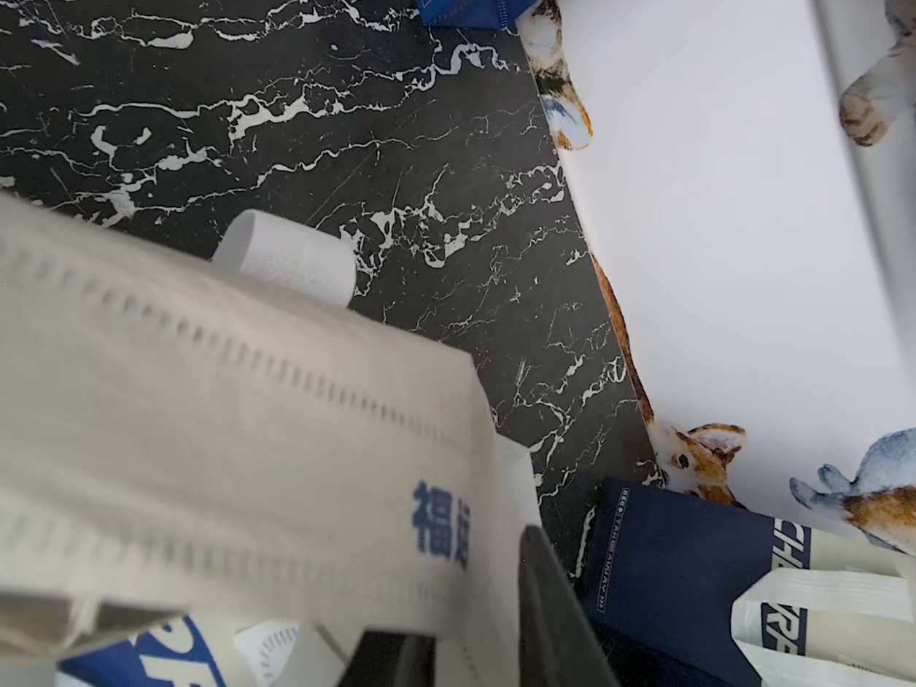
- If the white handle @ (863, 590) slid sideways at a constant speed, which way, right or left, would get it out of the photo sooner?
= right
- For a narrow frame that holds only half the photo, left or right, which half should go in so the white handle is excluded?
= left
